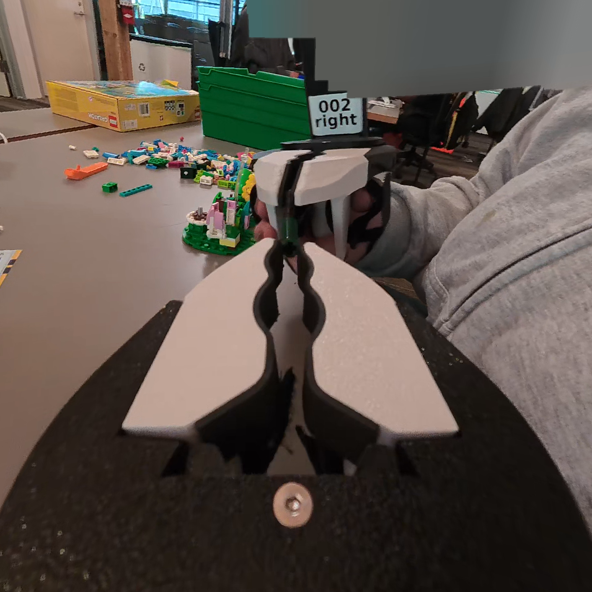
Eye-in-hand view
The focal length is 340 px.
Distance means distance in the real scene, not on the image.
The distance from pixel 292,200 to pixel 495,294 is 5 inches.
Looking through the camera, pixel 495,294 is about 7 inches away.
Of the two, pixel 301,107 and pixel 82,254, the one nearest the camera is pixel 82,254.
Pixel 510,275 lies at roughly 7 inches from the camera.
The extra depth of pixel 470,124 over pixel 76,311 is 113 inches.
